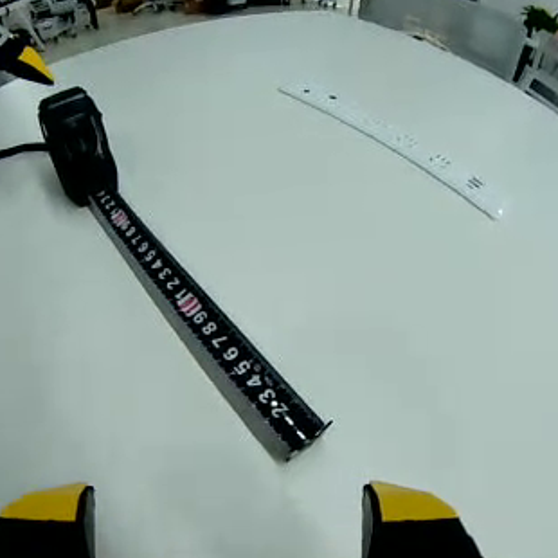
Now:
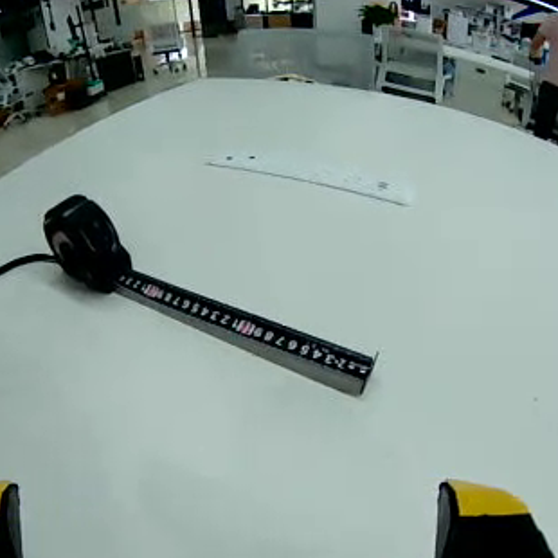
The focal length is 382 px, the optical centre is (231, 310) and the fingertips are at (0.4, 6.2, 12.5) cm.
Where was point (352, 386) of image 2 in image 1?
[277, 448]
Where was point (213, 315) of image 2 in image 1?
[162, 273]
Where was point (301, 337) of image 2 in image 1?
[247, 348]
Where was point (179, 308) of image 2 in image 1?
[133, 250]
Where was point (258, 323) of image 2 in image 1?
[205, 304]
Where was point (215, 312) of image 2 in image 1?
[166, 269]
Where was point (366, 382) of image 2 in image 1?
[297, 453]
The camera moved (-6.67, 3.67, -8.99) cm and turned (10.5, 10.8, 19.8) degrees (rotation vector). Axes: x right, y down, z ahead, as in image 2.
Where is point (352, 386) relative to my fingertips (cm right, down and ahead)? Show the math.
In image 1: (277, 448)
Lens distortion: small
Corrected for the turn = (277, 448) rotated by (-10.5, -10.8, -19.8) degrees = (266, 516)
Parallax in y = 516 - 386 = 130 px
Pixels from centre = 516 - 310 = 206 px
Depth = (focal length * move down - pixels from centre * move ahead) / parallax = (382 * 3.67 - 206 * (-8.99)) / 130 = (1401.94 - (-1851.94)) / 130 = 3253.88 / 130 = 25.0 cm
Right of the camera: about 8.3 cm
Down from the camera: about 5.2 cm
From the fingertips = (right, down, depth) - fingertips = (8.3, 5.2, 25.0) - (0.4, 6.2, 12.5) = (7.9, -1.0, 12.5) cm
Between the fingers? no
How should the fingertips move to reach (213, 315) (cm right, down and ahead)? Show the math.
In image 1: (162, 273)
Lens distortion: small
Corrected for the turn = (162, 273) rotated by (-10.5, -10.8, -19.8) degrees = (88, 382)
Parallax in x = 88 - 213 = -125 px
Pixels from centre = 88 - 231 = -143 px
Depth = (focal length * move right - pixels from centre * move ahead) / parallax = (382 * (-6.67) - (-143) * (-8.99)) / (-125) = (-2547.94 - 1285.57) / (-125) = -3833.51 / (-125) = 30.7 cm
Right of the camera = (x - centre x) * depth / focal length = (213 - 231) * 30.7 / 382 = -1.4 cm
Down from the camera = (y - centre y) * depth / focal length = (315 - 310) * 30.7 / 382 = 0.4 cm
From the fingertips = (right, down, depth) - fingertips = (-1.4, 0.4, 30.7) - (0.4, 6.2, 12.5) = (-1.8, -5.8, 18.2) cm
Between the fingers? no
